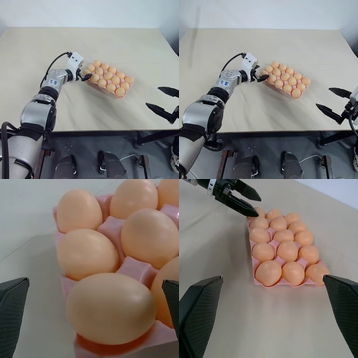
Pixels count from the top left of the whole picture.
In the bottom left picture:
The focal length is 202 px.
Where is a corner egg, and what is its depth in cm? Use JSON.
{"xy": [111, 308], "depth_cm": 9.4}
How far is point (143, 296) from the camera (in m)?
0.098
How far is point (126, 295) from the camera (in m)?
0.095
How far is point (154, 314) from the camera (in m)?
0.099
